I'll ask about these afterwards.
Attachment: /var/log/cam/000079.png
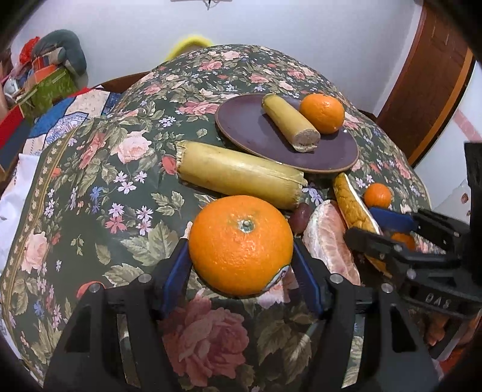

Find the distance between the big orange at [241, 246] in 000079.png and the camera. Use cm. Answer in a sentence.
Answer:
Seen from the camera, the big orange at [241, 246] in 000079.png lies at a depth of 8.7 centimetres.
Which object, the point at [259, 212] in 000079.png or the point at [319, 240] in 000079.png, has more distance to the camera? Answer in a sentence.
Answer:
Between the point at [319, 240] in 000079.png and the point at [259, 212] in 000079.png, the one that lies farther from the camera is the point at [319, 240] in 000079.png.
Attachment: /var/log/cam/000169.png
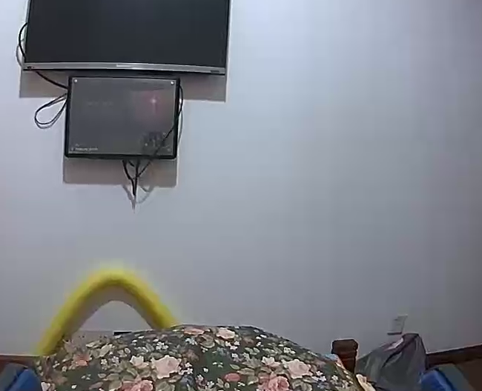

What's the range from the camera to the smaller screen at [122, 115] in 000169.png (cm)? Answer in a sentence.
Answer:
The distance between the lens and the smaller screen at [122, 115] in 000169.png is 152.0 centimetres.
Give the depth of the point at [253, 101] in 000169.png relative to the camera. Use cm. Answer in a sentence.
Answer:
The camera is separated from the point at [253, 101] in 000169.png by 171.1 centimetres.
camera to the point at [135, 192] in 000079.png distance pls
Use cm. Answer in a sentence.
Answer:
The distance between the lens and the point at [135, 192] in 000079.png is 13.5 centimetres.
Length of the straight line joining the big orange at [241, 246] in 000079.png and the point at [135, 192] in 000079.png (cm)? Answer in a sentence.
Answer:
Taking depth into account, the big orange at [241, 246] in 000079.png and the point at [135, 192] in 000079.png are 10.4 centimetres apart.
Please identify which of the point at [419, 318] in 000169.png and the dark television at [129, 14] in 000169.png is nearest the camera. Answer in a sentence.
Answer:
In the comparison between the point at [419, 318] in 000169.png and the dark television at [129, 14] in 000169.png, the closer to the camera is the dark television at [129, 14] in 000169.png.
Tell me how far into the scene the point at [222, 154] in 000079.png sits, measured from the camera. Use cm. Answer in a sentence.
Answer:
The distance from the camera to the point at [222, 154] in 000079.png is 14.4 centimetres.
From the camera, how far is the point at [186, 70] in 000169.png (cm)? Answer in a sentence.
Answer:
The point at [186, 70] in 000169.png appears at a camera distance of 157.3 centimetres.
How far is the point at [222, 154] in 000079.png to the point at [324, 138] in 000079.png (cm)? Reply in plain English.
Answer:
Straight-line distance, the point at [222, 154] in 000079.png to the point at [324, 138] in 000079.png: 16.9 centimetres.
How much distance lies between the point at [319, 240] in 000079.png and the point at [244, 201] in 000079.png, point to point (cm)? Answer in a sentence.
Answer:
The point at [319, 240] in 000079.png and the point at [244, 201] in 000079.png are 6.3 centimetres apart.
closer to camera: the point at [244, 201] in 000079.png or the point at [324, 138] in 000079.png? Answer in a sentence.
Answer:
From the camera's viewpoint, the closer of the point at [244, 201] in 000079.png and the point at [324, 138] in 000079.png is the point at [244, 201] in 000079.png.
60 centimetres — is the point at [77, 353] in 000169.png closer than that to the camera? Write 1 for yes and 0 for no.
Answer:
0
